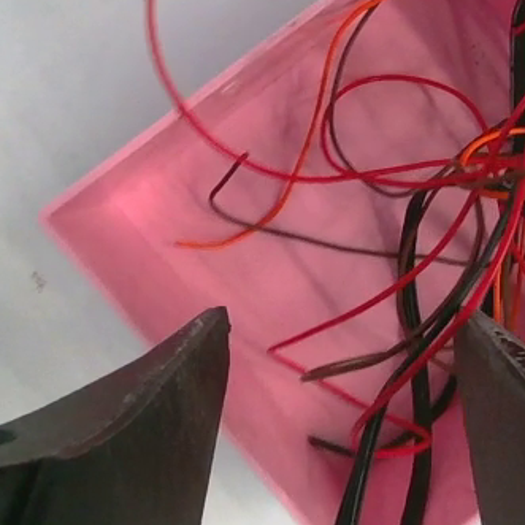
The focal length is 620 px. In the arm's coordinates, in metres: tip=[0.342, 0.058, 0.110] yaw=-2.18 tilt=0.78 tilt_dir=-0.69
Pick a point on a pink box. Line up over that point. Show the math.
Pink box: pixel (140, 203)
Spot straight below the gripper: (321, 263)
Offset right in the image ≈ -0.067 m
Offset up in the image ≈ 0.024 m
Image right, in the arm's axes = (cos(yaw), sin(yaw)) = (cos(-2.18), sin(-2.18)) = (-0.572, -0.820)
Image up, in the arm's axes = (-sin(yaw), cos(yaw)) = (0.820, -0.572)
Move = offset right × image right + offset up × image up = -0.067 × (-0.572, -0.820) + 0.024 × (0.820, -0.572) = (0.058, 0.041) m
Goal = tip + move = (0.342, 0.058) + (0.058, 0.041) = (0.400, 0.099) m
Distance to move = √(0.058² + 0.041²) = 0.071 m
Lined up before the move (within 0.02 m)? 0.071 ≥ 0.02, so no
